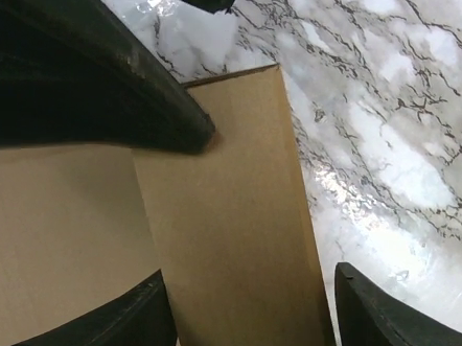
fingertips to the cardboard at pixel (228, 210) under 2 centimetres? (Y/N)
N
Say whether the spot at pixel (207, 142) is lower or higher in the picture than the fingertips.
higher
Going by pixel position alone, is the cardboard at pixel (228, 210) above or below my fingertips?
above
